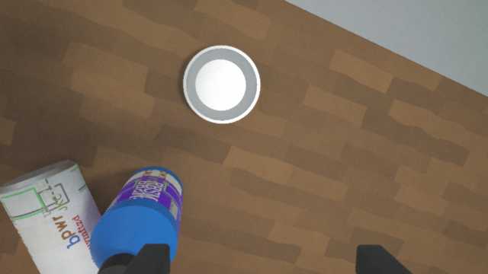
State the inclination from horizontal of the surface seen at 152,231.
58°.

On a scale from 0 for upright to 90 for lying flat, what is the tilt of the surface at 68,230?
58°.

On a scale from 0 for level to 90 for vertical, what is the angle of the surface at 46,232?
6°.

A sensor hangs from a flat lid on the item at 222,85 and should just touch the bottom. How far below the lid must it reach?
2.1 cm.

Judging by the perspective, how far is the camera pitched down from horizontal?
76°.

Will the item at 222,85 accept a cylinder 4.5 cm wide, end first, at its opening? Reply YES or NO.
YES.

